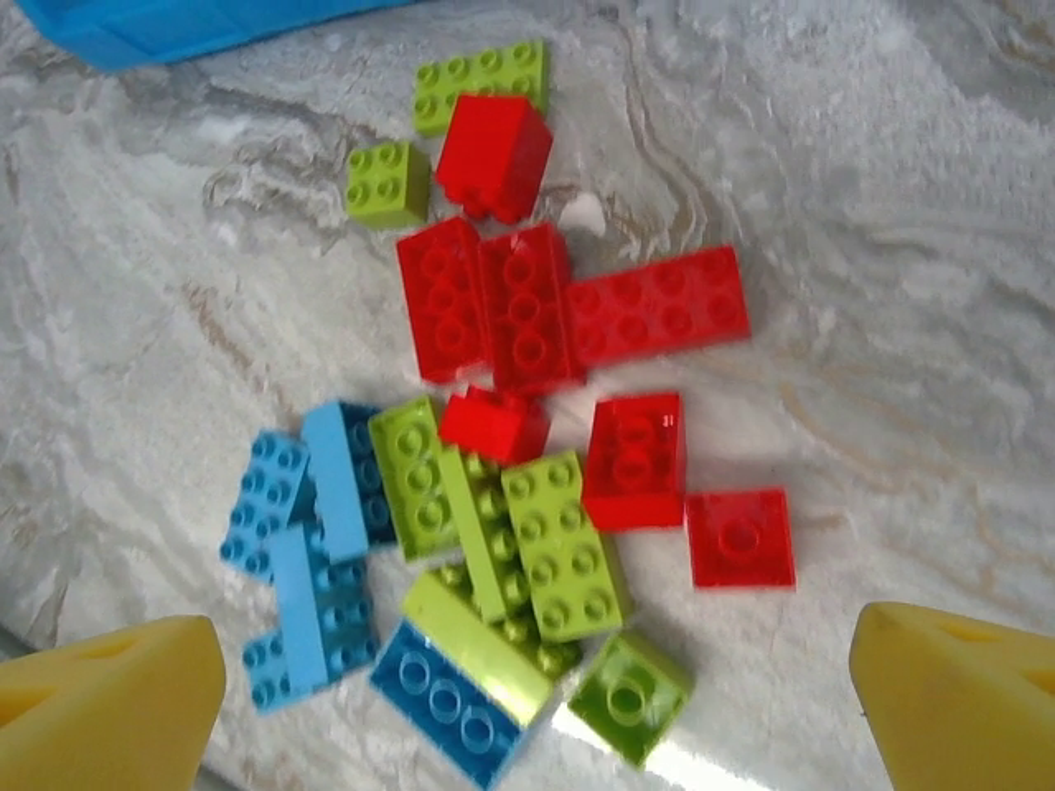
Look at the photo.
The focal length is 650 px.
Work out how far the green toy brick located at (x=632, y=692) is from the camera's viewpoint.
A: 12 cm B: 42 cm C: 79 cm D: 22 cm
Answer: D
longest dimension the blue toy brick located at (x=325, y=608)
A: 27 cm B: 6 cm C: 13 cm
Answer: B
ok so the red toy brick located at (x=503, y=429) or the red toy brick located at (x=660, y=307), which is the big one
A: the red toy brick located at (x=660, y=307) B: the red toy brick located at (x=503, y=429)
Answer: A
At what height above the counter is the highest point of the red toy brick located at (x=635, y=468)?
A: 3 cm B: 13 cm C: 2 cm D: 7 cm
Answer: A
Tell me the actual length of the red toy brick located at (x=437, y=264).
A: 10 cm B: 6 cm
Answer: B
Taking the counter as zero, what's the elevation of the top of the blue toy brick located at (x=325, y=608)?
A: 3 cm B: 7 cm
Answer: A
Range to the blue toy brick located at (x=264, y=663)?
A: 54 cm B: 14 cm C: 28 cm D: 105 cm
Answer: C
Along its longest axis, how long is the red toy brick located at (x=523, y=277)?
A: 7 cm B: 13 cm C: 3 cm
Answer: A
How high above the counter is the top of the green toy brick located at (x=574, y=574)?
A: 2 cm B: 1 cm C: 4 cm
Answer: A
